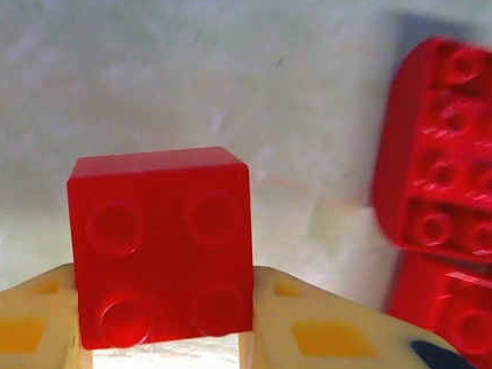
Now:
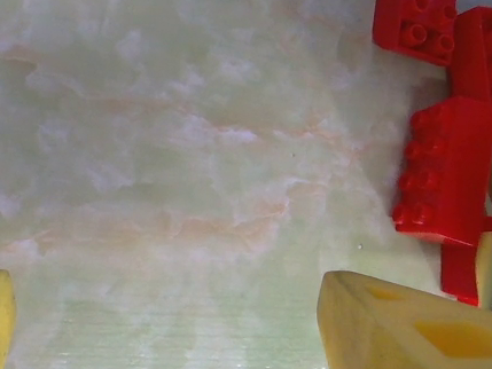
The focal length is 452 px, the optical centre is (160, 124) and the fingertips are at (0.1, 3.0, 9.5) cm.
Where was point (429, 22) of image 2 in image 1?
[458, 202]
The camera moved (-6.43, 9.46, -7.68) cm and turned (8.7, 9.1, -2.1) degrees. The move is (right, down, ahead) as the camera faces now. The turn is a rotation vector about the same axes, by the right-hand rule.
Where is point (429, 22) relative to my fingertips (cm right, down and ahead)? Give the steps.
Match in image 1: (458, 202)
Lens distortion: small
Corrected for the turn = (458, 202) rotated by (-8.7, -9.1, 2.1) degrees = (369, 274)
Shift in y = 274 - 22 = 252 px
Pixels from centre = 274 - 124 = 150 px
Depth = (focal length * move down - pixels from centre * move ahead) / shift = (452 * 9.46 - 150 * (-7.68)) / 252 = (4275.92 - (-1152)) / 252 = 5427.92 / 252 = 21.5 cm
Right of the camera = (x - centre x) * depth / focal length = (429 - 160) * 21.5 / 452 = 12.8 cm
Down from the camera = (y - centre y) * depth / focal length = (22 - 124) * 21.5 / 452 = -4.9 cm
From the fingertips = (right, down, depth) - fingertips = (12.8, -4.9, 21.5) - (0.1, 3.0, 9.5) = (12.7, -7.9, 12.0) cm
Is that point where the fingertips would close? no
